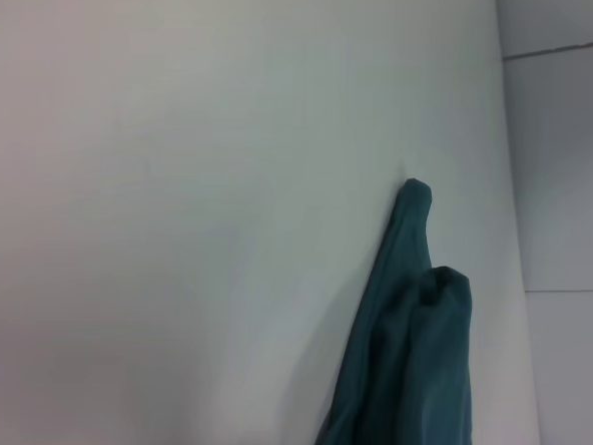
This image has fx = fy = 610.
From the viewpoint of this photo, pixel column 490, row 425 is 60.0 centimeters away.
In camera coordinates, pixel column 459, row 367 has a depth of 27.1 centimeters.
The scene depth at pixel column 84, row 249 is 12.2 centimeters.
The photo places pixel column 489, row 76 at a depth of 74.8 centimeters.
